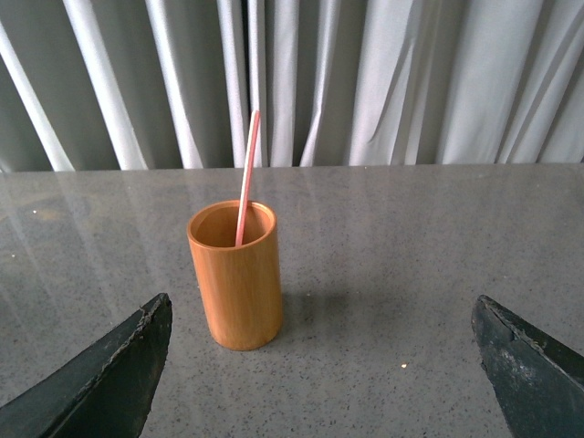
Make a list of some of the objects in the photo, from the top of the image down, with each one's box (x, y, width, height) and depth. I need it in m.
white curtain: [0, 0, 584, 172], 0.669 m
orange cup: [187, 200, 96, 150], 0.317 m

